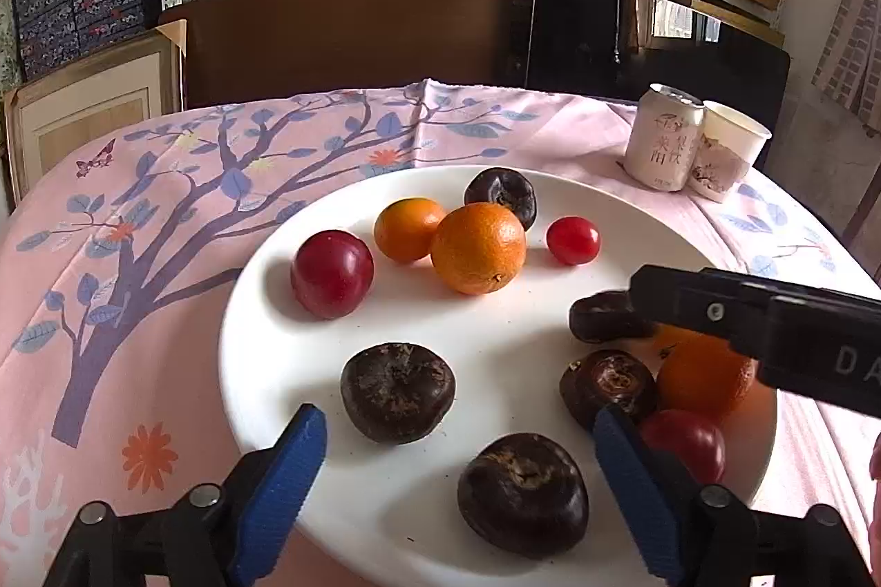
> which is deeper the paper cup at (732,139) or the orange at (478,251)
The paper cup
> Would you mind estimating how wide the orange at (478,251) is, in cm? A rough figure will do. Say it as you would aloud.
Five centimetres
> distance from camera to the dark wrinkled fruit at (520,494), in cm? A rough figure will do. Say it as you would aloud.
Twelve centimetres
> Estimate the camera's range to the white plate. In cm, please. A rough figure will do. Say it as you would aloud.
Thirteen centimetres
